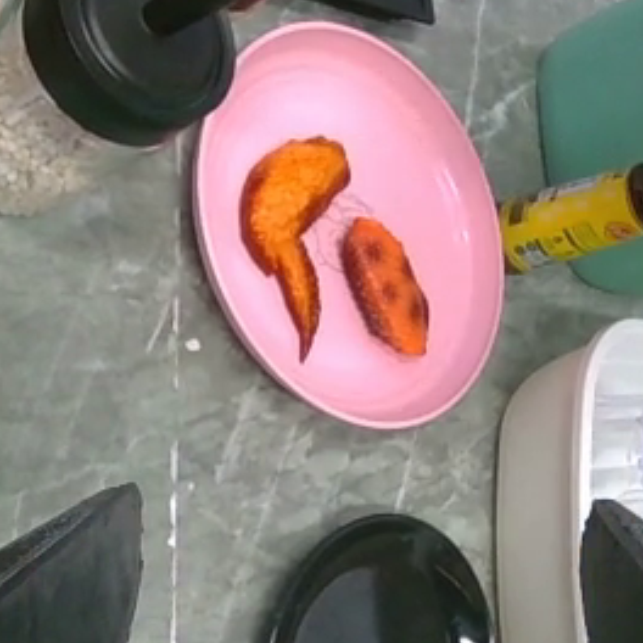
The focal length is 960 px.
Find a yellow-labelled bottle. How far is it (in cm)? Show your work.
Pixel: (597, 213)
Edges: (612, 171), (631, 239)
Size in the image = sqrt((631 - 612)^2 + (239 - 171)^2) = 71 px
Physical size ≈ 3.7 cm
Distance = focal length * physical size / size in the image = 960 * 3.7 / 71 = 50.0 cm
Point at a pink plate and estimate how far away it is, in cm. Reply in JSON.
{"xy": [451, 220], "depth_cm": 52.5}
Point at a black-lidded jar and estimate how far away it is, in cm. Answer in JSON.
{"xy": [122, 40], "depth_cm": 28.1}
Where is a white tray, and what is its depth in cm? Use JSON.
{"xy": [537, 541], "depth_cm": 50.2}
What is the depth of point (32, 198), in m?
0.347
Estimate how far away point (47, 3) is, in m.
0.274
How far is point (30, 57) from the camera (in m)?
0.284
